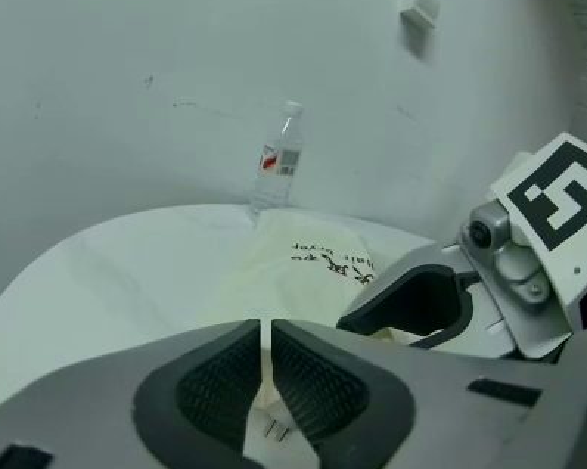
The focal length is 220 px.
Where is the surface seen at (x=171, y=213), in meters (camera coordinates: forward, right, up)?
(0.355, -0.214, 0.035)

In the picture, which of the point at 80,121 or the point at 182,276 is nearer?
the point at 182,276

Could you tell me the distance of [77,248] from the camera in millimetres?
209

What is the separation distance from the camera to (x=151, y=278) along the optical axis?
8.97 inches

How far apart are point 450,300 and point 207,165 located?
0.45m

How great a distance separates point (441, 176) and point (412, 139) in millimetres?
206

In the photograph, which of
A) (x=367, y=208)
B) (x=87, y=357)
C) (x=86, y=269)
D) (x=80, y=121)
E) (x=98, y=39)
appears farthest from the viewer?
(x=367, y=208)

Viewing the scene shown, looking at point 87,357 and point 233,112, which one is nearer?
point 87,357

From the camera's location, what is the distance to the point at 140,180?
388 mm

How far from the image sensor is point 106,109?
0.29 metres

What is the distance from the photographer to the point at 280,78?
380mm

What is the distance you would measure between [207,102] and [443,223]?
88.3 cm

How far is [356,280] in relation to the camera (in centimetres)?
24.3

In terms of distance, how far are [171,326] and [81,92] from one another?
1.488 feet

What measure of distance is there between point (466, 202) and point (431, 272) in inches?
34.65

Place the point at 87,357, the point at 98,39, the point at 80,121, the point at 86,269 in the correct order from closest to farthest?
the point at 87,357 < the point at 86,269 < the point at 98,39 < the point at 80,121

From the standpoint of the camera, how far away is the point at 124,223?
286mm

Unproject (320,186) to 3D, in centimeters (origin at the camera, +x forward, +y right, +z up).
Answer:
(54.3, 6.9, 11.8)

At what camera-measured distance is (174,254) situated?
27.6cm

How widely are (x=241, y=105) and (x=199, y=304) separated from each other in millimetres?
367

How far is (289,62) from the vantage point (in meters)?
0.37

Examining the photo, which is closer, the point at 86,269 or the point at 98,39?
the point at 86,269

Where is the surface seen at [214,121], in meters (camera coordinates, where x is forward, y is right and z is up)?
(0.383, -0.152, 0.221)
